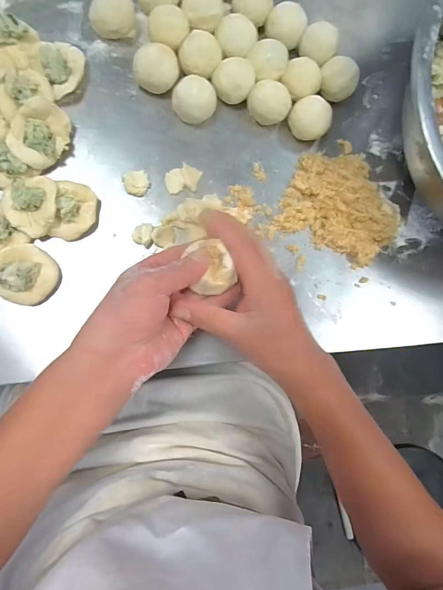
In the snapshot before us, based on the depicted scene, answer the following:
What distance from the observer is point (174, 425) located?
1.425 feet

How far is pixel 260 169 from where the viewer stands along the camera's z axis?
1.369ft

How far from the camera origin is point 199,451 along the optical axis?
42.3cm

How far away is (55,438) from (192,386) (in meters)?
0.229

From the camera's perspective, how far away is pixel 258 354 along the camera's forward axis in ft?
1.020

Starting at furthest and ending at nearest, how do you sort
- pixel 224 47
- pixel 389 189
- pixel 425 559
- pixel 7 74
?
1. pixel 389 189
2. pixel 224 47
3. pixel 7 74
4. pixel 425 559

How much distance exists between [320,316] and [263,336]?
0.441 feet

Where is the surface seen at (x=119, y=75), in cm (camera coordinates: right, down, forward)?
(-11.0, -23.6, 39.3)

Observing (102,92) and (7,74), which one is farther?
(102,92)

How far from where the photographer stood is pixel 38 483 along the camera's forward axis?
0.828ft

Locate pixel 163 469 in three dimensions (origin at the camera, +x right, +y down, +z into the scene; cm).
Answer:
(-6.2, 18.6, 38.9)

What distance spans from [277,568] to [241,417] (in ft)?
0.684

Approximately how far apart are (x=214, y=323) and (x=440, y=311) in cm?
29.8

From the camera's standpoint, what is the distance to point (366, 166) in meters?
0.426

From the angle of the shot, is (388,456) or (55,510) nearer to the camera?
(388,456)

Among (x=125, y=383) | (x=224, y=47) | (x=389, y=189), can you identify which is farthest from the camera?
(x=389, y=189)

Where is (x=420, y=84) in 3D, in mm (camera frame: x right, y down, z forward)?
(179, -190, 328)

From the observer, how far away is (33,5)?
37.9 centimetres

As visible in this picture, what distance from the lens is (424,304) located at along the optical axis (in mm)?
437

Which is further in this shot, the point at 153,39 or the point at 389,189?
the point at 389,189

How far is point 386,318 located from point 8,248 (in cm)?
41.3

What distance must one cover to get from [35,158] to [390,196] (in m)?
0.394

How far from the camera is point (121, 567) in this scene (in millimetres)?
210
